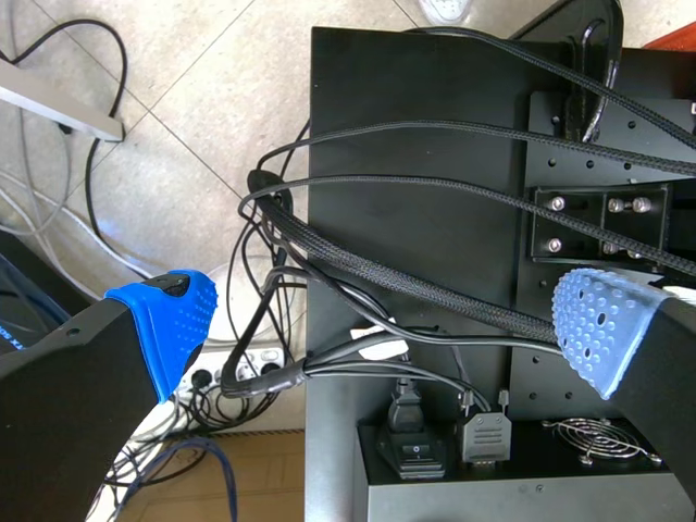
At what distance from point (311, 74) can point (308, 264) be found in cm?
13.9

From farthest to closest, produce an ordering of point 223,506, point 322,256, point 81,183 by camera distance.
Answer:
point 81,183 → point 223,506 → point 322,256

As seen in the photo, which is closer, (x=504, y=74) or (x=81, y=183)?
(x=504, y=74)

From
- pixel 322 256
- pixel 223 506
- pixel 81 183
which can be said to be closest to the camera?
pixel 322 256

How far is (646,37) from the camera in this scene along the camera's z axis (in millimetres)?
830

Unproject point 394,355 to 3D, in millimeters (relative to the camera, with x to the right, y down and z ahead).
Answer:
(31, 62, 310)

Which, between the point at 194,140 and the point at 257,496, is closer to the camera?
the point at 257,496

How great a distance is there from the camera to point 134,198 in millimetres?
799

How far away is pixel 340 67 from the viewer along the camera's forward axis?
30.9 cm

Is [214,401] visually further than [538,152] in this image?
Yes

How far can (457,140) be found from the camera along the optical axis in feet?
1.054

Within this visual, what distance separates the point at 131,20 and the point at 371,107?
2.248 ft

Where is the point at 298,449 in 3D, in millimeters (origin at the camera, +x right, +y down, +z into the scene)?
(-99, 339, 803)

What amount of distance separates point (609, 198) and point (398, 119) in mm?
163

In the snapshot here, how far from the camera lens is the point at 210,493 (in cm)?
71.8

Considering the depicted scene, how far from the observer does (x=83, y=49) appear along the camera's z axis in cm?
75.9

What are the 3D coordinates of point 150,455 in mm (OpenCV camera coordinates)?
(-393, 364, 833)

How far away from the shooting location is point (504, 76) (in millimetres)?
318

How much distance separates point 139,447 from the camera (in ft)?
2.726

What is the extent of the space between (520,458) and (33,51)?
0.972 metres

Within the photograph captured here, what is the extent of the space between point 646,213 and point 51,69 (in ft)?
3.056

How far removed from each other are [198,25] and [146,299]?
851 millimetres

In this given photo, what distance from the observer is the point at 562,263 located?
32.4 cm
